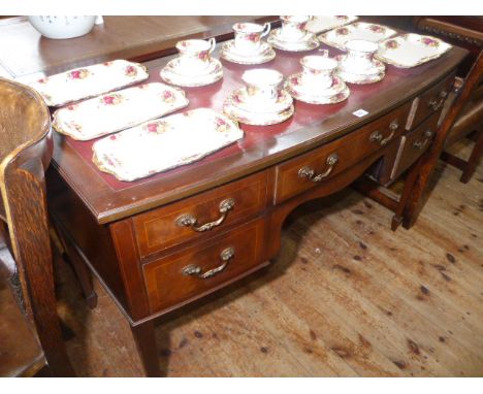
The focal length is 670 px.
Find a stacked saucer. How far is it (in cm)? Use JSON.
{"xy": [260, 99], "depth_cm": 153.3}
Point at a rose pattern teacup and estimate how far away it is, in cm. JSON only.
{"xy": [194, 55], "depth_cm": 164.5}
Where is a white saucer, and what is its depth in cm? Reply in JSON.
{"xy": [258, 116], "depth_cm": 152.0}
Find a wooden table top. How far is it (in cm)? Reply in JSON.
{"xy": [246, 149], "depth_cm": 145.1}
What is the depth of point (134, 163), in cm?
137.7
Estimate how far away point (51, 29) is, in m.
1.790
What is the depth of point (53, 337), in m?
1.347
